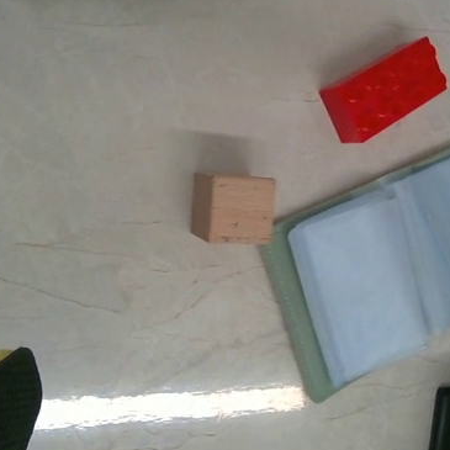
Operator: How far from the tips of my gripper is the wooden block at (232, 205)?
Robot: approximately 12.2 cm
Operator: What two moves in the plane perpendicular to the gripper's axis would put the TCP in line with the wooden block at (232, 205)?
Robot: left by 1.0 cm; down by 2.5 cm
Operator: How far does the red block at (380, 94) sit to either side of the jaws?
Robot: right by 6.4 cm
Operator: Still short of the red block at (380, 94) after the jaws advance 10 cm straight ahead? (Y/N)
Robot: Y
